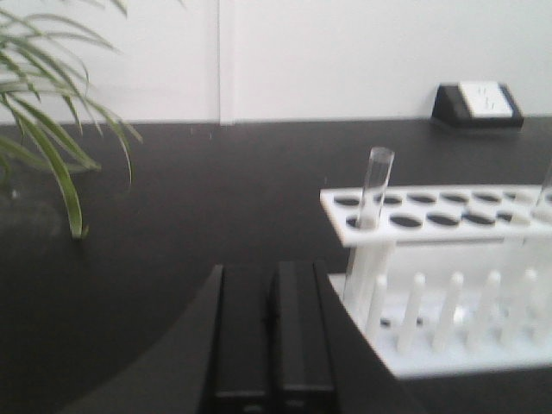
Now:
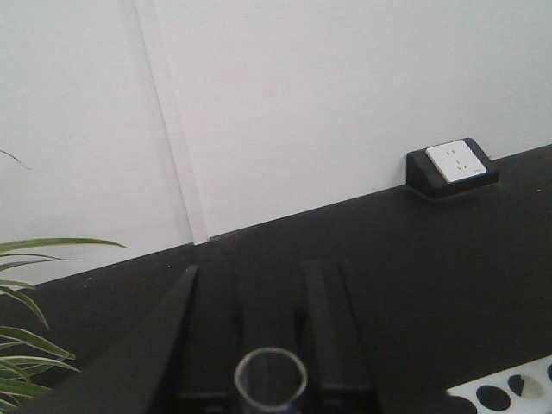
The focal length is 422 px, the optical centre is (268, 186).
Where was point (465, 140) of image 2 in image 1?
[499, 82]
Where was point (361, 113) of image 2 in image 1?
[405, 30]
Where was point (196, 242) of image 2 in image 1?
[222, 122]
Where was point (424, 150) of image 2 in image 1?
[457, 83]
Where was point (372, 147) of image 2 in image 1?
[407, 69]
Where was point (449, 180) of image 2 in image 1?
[475, 115]
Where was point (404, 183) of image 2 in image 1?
[430, 113]
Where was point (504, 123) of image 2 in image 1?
[539, 79]
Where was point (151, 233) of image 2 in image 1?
[182, 100]
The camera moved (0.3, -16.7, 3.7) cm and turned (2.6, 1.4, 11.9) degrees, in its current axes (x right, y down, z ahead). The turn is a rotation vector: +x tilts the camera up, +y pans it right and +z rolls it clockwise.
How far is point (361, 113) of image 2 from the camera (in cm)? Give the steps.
Match in image 1: (405, 30)
Lens distortion: small
Corrected for the turn = (405, 30) rotated by (-2.6, -1.4, -11.9) degrees = (359, 29)
Parallax in y = 29 − 113 = -84 px
Pixels from centre = 29 − 186 = -157 px
Depth = (focal length × move down − pixels from centre × move ahead) / parallax = (422 × (-16.7) − (-157) × 3.7) / (-84) = (-7047.4 − (-580.9)) / (-84) = -6466.5 / (-84) = 77.0 cm
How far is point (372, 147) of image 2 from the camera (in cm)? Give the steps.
Match in image 1: (407, 69)
Lens distortion: small
Corrected for the turn = (407, 69) rotated by (-2.6, -1.4, -11.9) degrees = (370, 66)
Parallax in y = 66 − 147 = -81 px
Pixels from centre = 66 − 186 = -120 px
Depth = (focal length × move down − pixels from centre × move ahead) / parallax = (422 × (-16.7) − (-120) × 3.7) / (-81) = (-7047.4 − (-444)) / (-81) = -6603.4 / (-81) = 81.5 cm
